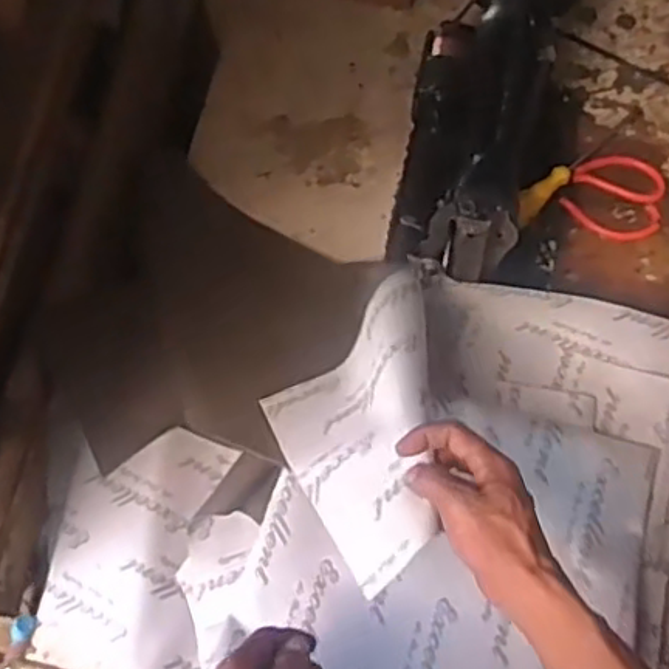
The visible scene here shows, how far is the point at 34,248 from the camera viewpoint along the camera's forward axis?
0.933 meters

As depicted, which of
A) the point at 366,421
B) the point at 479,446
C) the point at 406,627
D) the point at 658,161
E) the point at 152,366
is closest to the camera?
the point at 479,446

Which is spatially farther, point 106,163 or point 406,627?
point 106,163

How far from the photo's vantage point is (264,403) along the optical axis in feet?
2.552

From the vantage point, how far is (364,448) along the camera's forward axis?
684 millimetres

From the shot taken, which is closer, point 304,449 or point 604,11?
point 304,449

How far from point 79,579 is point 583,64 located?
77.6 centimetres

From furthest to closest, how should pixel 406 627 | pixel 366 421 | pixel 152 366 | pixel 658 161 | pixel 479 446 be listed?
pixel 658 161 > pixel 152 366 > pixel 406 627 > pixel 366 421 > pixel 479 446

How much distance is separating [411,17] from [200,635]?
0.733 metres

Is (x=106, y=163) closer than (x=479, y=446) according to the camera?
No

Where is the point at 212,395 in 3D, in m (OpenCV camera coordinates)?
(-0.112, 0.056, 0.802)

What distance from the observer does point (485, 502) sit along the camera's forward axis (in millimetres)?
592

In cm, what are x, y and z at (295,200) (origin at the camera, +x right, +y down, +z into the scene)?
(-4.4, -14.8, 96.2)

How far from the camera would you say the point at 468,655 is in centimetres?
76.1

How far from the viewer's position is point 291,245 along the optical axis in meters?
0.938

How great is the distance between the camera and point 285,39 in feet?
3.326

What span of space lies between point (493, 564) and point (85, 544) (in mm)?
424

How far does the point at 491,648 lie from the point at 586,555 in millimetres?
115

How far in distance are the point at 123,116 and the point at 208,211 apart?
0.182m

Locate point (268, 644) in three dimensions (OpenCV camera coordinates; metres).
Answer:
(-0.048, 0.227, 0.644)

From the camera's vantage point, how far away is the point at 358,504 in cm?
65.7

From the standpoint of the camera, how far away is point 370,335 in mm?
761

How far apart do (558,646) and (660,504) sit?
0.974ft
